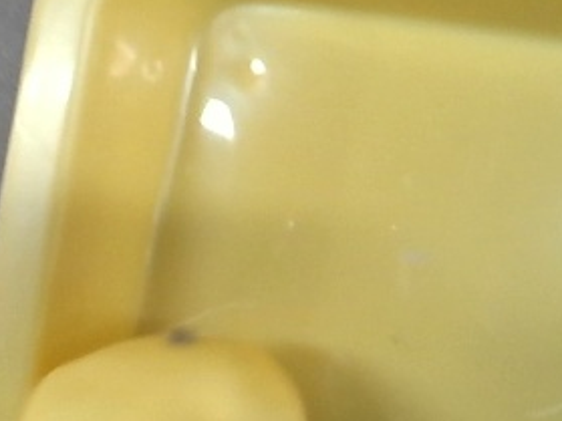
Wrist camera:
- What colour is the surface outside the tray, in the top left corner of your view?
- The surface in that corner is grey.
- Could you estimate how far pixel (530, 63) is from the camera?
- 6.4 in
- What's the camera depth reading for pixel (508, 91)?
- 6.5 in
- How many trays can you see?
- Just one.
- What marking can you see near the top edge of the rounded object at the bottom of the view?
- It has a small, dark, blurry spot near its top edge.
